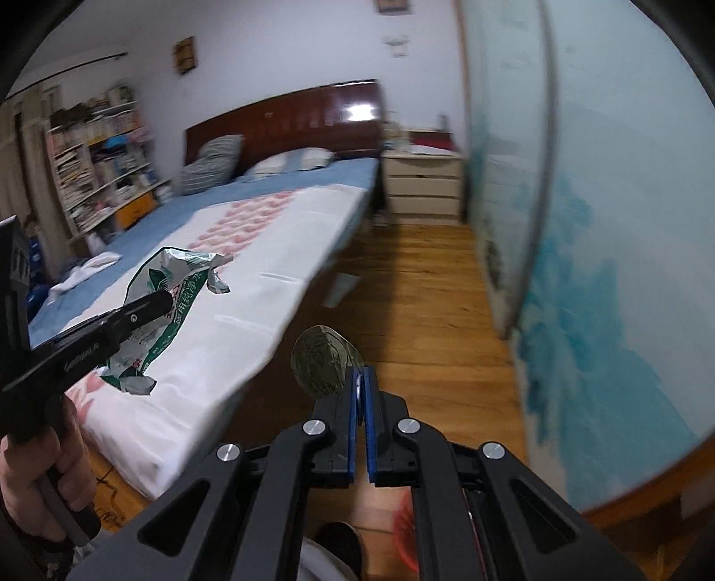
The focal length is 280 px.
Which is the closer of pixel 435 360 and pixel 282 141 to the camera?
pixel 435 360

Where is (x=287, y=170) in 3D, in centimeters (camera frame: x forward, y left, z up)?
(161.9, 46.5, 90.1)

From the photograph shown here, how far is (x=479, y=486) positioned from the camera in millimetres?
61

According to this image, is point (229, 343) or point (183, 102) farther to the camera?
point (183, 102)

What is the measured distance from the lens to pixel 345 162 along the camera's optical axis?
1.593 meters

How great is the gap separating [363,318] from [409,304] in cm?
22.0

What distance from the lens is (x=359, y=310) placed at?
1.220 meters

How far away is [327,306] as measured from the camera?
125.9 cm

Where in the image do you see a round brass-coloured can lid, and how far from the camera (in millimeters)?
(321, 359), 138 millimeters

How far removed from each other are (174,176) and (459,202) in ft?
9.022

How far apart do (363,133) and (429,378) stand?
1.661 meters

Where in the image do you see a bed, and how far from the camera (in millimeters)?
[250, 277], 586 millimeters

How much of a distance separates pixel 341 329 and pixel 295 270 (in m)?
0.559

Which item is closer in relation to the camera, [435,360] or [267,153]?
[435,360]

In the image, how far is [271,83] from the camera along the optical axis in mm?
1577

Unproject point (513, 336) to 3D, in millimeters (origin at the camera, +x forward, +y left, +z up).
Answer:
(916, -591, -112)

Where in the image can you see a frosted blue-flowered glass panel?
[580, 223]

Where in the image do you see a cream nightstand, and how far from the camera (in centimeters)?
[422, 187], 164.9 centimeters

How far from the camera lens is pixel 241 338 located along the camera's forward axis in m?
0.443

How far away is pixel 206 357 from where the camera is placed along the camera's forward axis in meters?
0.398

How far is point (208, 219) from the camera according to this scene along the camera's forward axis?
1.110m
